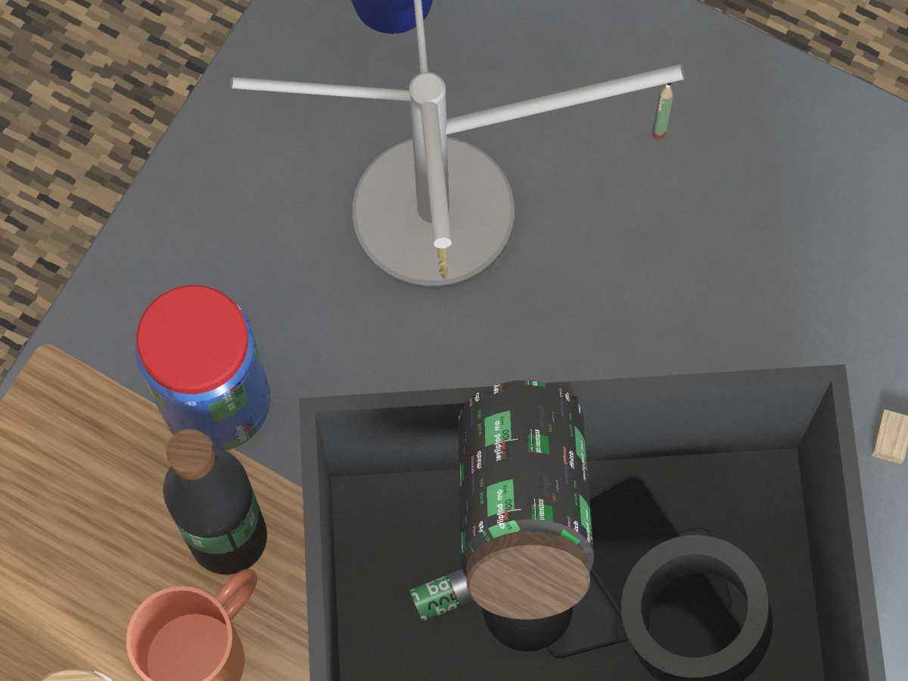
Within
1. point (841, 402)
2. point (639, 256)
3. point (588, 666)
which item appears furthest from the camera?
point (639, 256)

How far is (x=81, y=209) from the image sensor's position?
2447 mm

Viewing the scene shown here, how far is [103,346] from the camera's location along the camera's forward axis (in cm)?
166.4

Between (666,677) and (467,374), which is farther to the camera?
(467,374)

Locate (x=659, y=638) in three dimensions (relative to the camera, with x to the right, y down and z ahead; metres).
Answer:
(0.151, 0.219, 1.558)

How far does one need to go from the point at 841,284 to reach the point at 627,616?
34.1 centimetres

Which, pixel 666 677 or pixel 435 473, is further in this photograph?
pixel 435 473

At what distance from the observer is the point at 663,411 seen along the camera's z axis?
151.4 centimetres

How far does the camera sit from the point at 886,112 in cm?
172.3

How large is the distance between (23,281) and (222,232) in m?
0.786

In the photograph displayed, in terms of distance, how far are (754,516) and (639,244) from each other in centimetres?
23.8

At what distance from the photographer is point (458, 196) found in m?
1.687

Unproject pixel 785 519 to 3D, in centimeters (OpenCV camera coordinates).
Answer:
(25.2, 13.6, 160.9)

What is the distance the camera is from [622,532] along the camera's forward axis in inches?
62.65

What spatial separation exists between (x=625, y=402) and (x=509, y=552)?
0.602 ft

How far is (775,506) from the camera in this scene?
1.612m

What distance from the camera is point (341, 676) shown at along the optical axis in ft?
5.160
